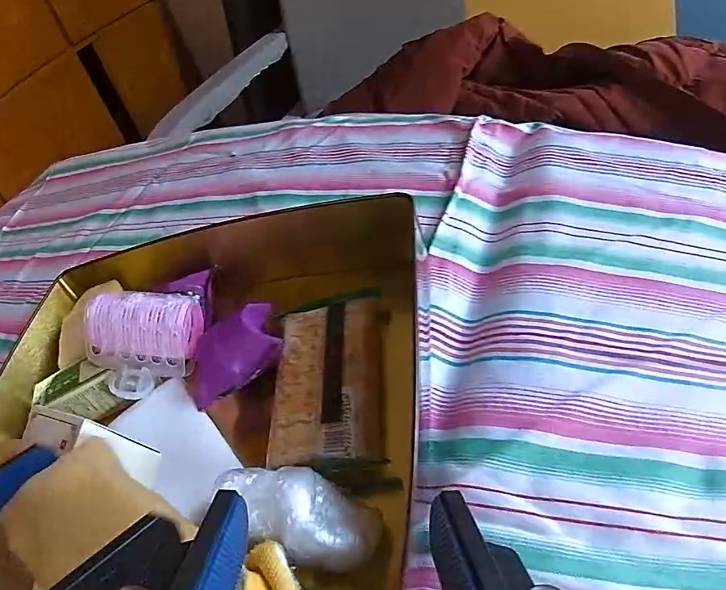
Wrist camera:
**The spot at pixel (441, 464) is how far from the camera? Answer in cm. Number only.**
21

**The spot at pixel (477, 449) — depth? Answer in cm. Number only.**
21

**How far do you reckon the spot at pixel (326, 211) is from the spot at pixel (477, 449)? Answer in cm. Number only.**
16

